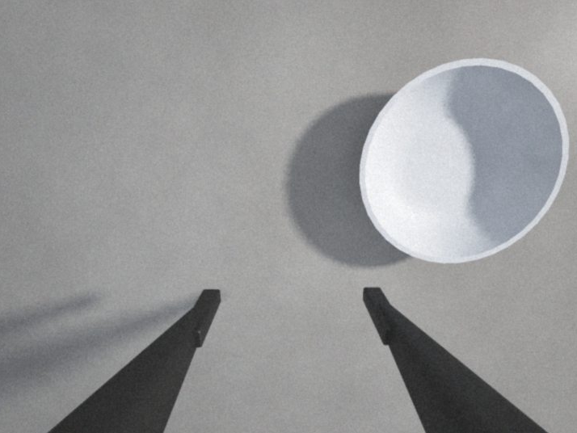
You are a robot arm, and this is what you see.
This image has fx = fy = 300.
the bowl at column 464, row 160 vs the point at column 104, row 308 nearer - the bowl at column 464, row 160
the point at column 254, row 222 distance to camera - 19 centimetres
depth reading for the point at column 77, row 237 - 20 centimetres
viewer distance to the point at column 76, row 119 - 18 centimetres
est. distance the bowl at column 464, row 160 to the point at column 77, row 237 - 25 centimetres
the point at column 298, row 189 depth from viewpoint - 18 centimetres
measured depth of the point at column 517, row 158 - 17 centimetres
